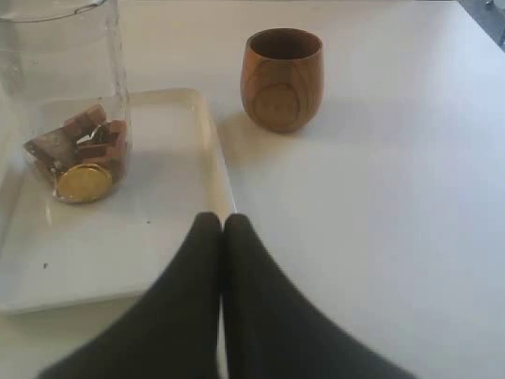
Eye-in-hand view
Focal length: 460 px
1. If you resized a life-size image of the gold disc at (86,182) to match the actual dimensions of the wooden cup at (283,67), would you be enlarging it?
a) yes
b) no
a
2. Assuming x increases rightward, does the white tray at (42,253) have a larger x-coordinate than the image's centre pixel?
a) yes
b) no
b
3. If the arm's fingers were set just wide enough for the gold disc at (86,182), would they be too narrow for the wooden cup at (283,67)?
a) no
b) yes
b
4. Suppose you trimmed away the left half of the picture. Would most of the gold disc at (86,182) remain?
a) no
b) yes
a
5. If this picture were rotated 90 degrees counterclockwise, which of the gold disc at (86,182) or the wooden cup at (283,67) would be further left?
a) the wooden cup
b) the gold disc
a
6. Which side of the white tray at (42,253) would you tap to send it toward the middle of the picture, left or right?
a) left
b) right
a
